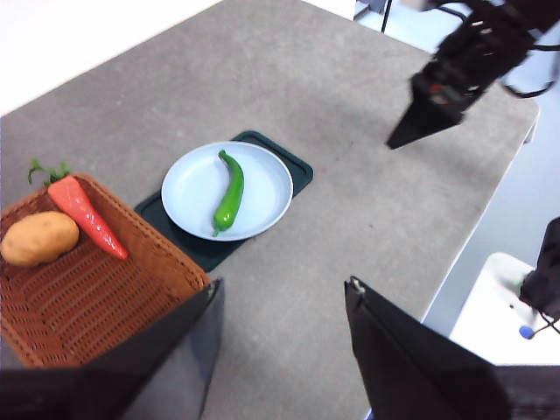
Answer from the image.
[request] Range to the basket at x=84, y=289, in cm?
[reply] 51.8
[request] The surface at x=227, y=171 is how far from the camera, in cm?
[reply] 67.0
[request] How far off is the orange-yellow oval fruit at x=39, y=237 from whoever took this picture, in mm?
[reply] 502
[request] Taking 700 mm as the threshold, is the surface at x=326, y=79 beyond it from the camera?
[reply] yes
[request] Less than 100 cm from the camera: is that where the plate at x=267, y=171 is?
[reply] yes
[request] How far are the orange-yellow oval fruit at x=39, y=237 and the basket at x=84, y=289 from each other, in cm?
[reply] 8.5
